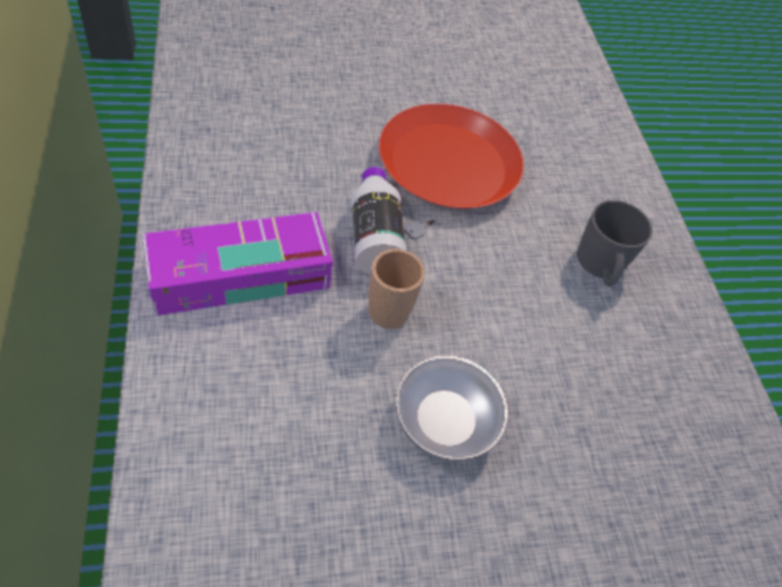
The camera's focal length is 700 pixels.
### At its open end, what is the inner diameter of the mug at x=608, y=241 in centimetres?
6.8 cm

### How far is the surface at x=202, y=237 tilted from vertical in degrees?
90 degrees

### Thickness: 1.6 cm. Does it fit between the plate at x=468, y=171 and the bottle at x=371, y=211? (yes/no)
No

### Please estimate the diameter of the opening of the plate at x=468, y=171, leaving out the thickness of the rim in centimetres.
18.7 cm

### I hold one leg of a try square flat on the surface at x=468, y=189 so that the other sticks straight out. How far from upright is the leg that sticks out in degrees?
0 degrees

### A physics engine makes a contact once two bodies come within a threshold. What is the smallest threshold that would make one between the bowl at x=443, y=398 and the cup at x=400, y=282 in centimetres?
5.8 cm

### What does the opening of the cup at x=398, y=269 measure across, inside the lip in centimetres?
4.8 cm

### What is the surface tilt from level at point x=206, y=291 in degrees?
90 degrees

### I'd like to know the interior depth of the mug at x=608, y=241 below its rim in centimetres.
6.5 cm

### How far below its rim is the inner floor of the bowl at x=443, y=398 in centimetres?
2.8 cm

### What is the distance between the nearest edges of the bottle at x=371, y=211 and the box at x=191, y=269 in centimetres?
3.1 cm

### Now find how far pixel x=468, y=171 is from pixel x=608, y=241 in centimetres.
21.7 cm

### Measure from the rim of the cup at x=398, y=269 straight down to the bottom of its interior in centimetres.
7.3 cm

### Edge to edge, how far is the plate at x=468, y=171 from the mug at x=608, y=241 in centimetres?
10.1 cm

